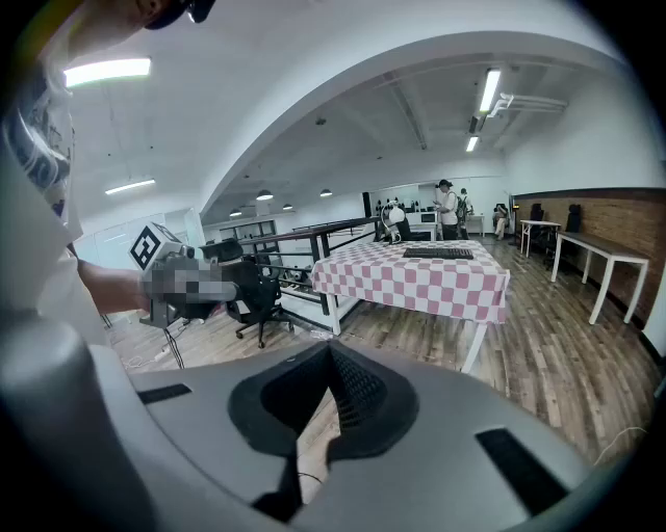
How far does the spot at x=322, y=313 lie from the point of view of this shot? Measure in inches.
Roughly 73.1 in.
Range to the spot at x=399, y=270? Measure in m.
The depth is 0.913 m.
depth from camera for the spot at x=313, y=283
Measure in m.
That's 1.477 m.
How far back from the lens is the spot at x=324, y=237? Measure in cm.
Around 163.2 cm.
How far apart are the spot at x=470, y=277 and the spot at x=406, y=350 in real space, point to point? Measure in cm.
Just about 85.9 cm.
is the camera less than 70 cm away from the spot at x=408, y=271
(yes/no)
no
